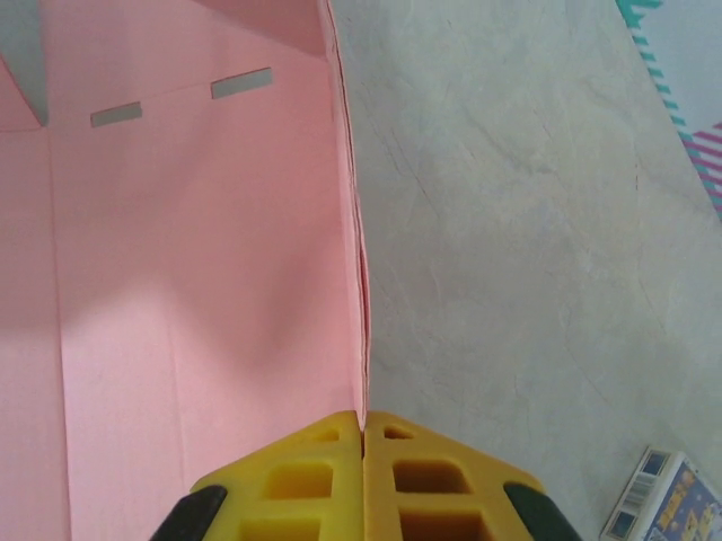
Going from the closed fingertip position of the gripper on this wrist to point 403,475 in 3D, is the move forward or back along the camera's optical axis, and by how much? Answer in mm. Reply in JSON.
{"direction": "back", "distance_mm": 22}

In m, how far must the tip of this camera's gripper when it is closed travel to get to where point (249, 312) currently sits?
0.081

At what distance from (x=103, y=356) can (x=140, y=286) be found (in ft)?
0.091

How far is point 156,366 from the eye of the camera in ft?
0.515

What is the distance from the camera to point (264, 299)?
0.528 feet

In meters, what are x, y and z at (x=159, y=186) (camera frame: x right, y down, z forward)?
(-0.073, -0.032, 0.164)

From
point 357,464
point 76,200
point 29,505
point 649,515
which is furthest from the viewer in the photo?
point 649,515

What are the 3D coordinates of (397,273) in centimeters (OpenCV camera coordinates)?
(1.9, 0.1, 20.3)

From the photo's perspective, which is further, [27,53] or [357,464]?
[27,53]

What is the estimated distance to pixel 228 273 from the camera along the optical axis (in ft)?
0.531

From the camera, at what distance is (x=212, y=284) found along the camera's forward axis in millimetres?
161

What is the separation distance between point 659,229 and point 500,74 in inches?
5.39

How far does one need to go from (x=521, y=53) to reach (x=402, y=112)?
0.091 metres

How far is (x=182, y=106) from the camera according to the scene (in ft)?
0.558

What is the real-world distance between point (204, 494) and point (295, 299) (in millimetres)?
101

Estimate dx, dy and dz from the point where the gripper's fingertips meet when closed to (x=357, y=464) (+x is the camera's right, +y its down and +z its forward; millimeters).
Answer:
(-1, -5, -23)

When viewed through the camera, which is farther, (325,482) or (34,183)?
(34,183)

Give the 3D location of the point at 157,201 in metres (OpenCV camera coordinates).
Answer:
(-0.073, -0.026, 0.163)

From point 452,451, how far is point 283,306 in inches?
3.90

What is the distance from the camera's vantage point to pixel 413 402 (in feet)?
0.644

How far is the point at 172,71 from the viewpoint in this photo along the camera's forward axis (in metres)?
0.171

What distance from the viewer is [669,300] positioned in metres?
0.263

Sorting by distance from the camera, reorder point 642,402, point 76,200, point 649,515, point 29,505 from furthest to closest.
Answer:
1. point 642,402
2. point 649,515
3. point 76,200
4. point 29,505

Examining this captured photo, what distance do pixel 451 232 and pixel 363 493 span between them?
0.168 meters

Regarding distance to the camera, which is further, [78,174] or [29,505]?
[78,174]

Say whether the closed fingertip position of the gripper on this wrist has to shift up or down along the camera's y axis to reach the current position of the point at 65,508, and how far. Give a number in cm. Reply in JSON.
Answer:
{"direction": "down", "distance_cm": 4.3}

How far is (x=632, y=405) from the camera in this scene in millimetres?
240
